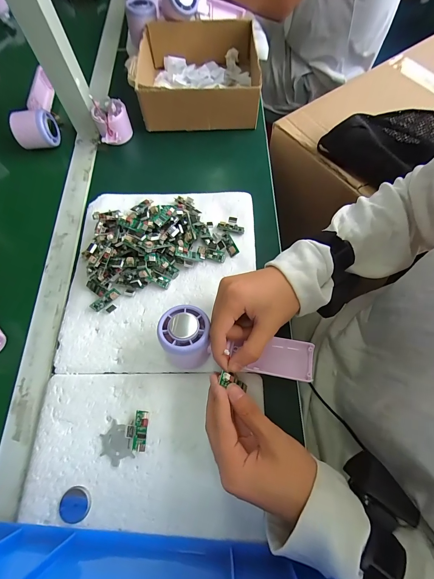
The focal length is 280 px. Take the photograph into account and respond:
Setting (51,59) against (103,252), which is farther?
(51,59)

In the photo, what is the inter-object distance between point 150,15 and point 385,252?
23.26 inches

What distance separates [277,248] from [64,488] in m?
0.378

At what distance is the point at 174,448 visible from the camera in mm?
299

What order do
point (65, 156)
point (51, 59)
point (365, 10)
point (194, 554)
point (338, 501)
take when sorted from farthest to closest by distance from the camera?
point (365, 10) → point (65, 156) → point (51, 59) → point (194, 554) → point (338, 501)

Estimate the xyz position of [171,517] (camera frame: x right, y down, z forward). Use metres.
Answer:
(-0.045, 0.224, 0.274)

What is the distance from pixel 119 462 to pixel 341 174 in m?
0.507

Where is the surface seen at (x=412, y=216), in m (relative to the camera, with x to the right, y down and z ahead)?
(0.232, -0.086, 0.335)

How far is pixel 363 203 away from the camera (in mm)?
346

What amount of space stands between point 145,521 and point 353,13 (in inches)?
40.78

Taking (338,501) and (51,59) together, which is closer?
(338,501)

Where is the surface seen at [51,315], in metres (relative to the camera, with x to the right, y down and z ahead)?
(-0.220, 0.035, 0.380)

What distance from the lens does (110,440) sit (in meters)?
0.303

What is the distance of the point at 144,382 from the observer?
330mm

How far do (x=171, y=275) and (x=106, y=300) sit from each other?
0.290ft

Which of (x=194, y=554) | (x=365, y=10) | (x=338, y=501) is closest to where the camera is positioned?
(x=338, y=501)

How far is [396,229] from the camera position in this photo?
1.070 feet

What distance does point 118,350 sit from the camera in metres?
0.347

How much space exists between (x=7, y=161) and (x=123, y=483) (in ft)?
1.858

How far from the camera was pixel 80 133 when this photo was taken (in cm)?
50.7

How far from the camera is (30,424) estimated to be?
0.327m

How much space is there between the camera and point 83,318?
363 mm

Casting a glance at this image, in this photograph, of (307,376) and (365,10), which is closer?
(307,376)
